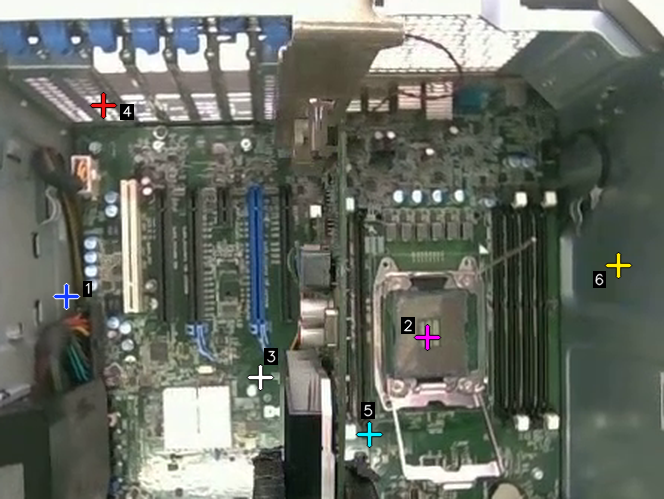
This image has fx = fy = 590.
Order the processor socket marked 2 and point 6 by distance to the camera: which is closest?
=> Point 6 is in front.
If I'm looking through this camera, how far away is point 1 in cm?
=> The depth is 36.0cm.
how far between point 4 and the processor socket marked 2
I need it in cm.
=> Straight line: 25.1cm.
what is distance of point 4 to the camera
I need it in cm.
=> 34.0cm from the camera.
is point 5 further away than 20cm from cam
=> yes
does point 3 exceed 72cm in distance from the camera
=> no
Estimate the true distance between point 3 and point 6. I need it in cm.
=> That's roughly 22.7cm.
